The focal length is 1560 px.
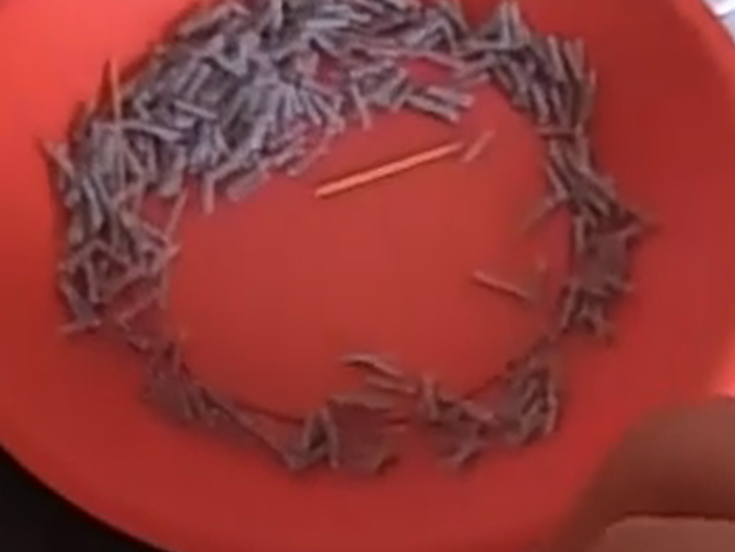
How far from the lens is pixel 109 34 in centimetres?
39.3

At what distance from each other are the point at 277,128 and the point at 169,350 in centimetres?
6.5

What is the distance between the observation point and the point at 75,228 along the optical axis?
36.8cm

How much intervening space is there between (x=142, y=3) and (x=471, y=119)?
0.09 metres

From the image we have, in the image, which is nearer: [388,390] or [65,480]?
[65,480]

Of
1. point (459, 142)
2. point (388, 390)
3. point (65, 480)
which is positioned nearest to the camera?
point (65, 480)

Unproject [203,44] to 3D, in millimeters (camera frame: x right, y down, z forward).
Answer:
(-41, -58, 396)

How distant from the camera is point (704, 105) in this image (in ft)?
1.21

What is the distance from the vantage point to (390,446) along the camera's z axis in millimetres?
345

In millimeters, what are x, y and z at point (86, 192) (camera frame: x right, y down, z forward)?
(-67, -20, 372)

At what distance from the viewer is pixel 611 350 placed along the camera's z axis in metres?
0.35

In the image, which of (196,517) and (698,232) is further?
(698,232)

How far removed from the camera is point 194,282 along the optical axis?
366 millimetres

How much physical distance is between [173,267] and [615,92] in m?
0.12

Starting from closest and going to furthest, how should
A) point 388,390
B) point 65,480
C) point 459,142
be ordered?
point 65,480 < point 388,390 < point 459,142

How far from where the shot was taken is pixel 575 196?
0.38 m

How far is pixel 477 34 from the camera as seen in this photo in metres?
0.40

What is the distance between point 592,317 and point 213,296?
8.8cm

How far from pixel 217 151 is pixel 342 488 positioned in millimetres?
94

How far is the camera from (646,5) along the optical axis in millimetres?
386

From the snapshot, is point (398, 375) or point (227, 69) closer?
point (398, 375)

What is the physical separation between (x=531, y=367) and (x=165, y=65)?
12.1cm

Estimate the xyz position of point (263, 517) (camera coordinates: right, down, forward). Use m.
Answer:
(-0.022, 0.051, 0.324)
